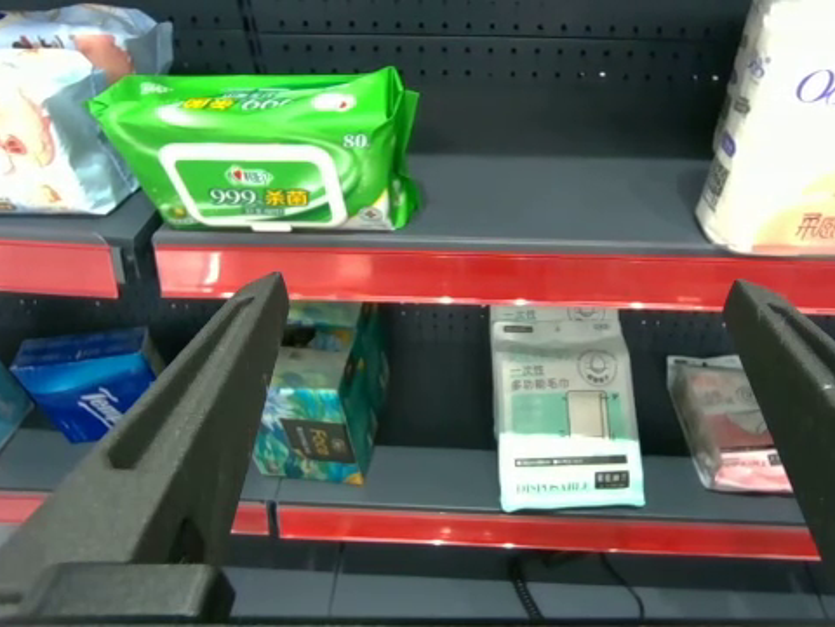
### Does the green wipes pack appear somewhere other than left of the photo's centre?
No

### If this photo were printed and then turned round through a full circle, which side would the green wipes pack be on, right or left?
Left

